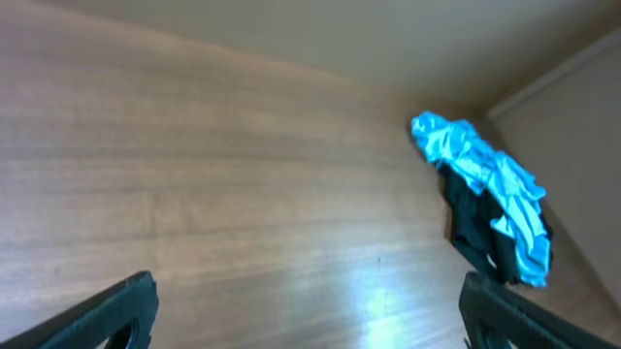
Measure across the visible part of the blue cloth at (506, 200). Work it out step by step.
True span ≈ 34.0 cm
Endpoints: (441, 116), (549, 255)
Span in pixels = √((549 - 441)² + (255 - 116)²) = 176 px
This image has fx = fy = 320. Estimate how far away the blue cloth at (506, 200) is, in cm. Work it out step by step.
Depth = focal length × true span / span in pixels = 320 × 34.0 / 176 = 61.8 cm
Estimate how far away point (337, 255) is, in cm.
41.2
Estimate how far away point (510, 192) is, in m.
0.597
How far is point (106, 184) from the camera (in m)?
0.320
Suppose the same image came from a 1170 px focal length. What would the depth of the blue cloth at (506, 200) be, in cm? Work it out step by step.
Depth = focal length × true span / span in pixels = 1170 × 34.0 / 176 = 226.0 cm
